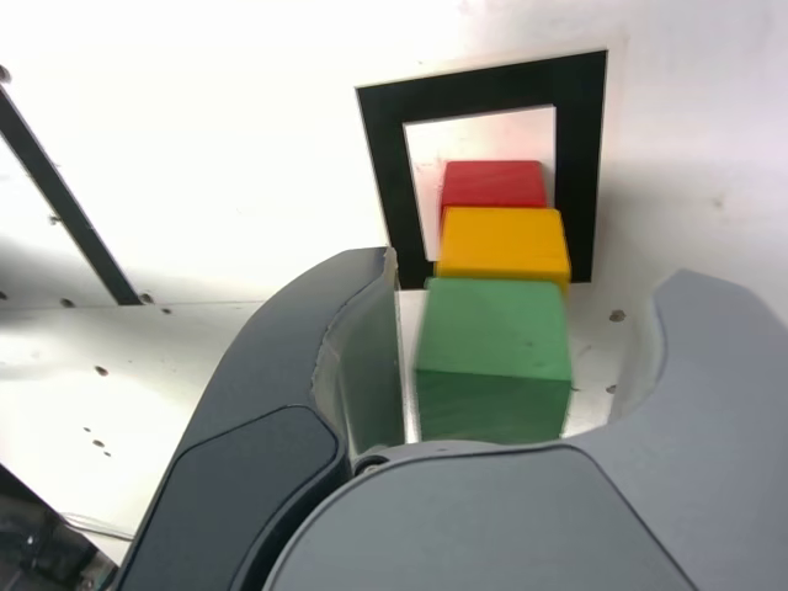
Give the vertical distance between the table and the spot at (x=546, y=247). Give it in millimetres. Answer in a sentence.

Relative to the table, the height of the spot at (x=546, y=247) is 67 millimetres.

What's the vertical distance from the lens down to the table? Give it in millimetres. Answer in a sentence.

The lens's height over the table is 203 millimetres.

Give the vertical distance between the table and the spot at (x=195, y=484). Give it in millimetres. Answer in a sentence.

Measured up from the table, the spot at (x=195, y=484) is at 173 millimetres.

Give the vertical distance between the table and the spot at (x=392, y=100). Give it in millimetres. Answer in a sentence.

Measured up from the table, the spot at (x=392, y=100) is at 0 millimetres.

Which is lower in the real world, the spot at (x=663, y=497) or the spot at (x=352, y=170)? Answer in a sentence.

The one that's lower is the spot at (x=352, y=170).

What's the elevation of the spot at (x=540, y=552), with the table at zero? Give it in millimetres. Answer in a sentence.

Relative to the table, the height of the spot at (x=540, y=552) is 178 millimetres.

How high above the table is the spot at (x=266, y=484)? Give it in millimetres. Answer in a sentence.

The spot at (x=266, y=484) is 172 millimetres above the table.

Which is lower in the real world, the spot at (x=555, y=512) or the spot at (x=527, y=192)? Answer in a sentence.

Of the spot at (x=555, y=512) and the spot at (x=527, y=192), the spot at (x=527, y=192) is lower.

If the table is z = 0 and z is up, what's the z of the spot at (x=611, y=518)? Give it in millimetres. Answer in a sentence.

Measured up from the table, the spot at (x=611, y=518) is at 174 millimetres.

